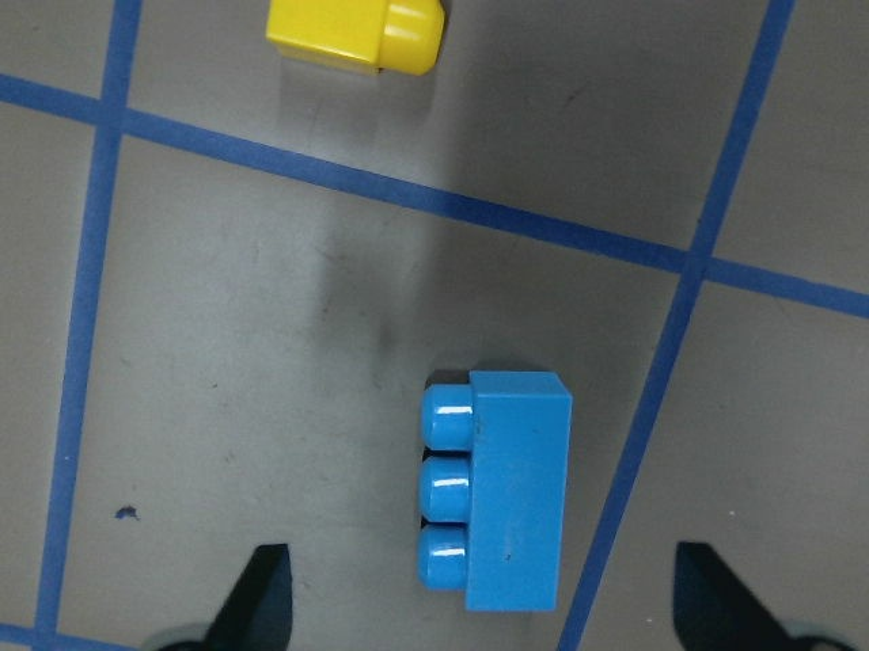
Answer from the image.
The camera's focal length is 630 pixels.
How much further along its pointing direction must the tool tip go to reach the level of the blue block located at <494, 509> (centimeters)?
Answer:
8.6 centimeters from the fingertips.
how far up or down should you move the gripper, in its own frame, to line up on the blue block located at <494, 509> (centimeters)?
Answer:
Move 2.4 centimeters down.
